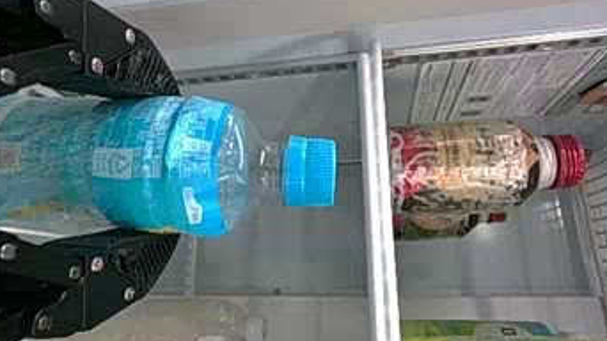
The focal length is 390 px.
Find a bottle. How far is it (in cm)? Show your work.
Location: (160, 164)
Edges: (158, 231), (159, 98)
Apparent size = sqrt((159 - 158)**2 + (231 - 98)**2) = 133 px
Physical size ~ 5.4 cm
Depth = focal length * physical size / apparent size = 390 * 5.4 / 133 = 15.8 cm
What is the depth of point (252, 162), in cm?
17.1
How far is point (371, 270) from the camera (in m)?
0.213
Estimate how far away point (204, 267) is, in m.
0.606
